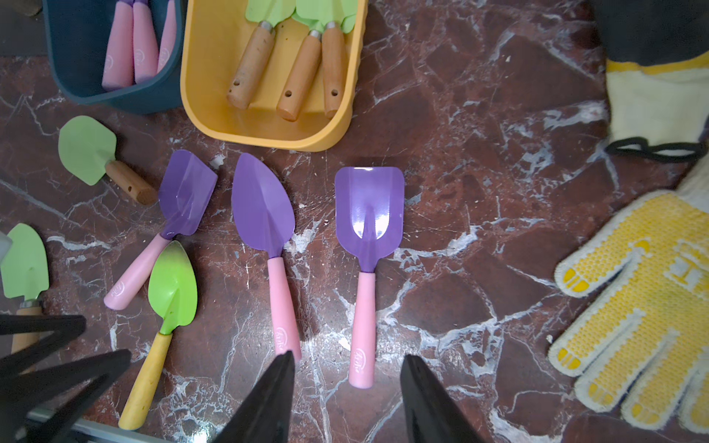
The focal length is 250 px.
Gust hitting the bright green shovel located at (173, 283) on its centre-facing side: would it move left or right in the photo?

left

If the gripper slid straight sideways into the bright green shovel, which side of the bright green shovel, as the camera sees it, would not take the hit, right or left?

left

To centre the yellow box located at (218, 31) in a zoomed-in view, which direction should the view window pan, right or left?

left

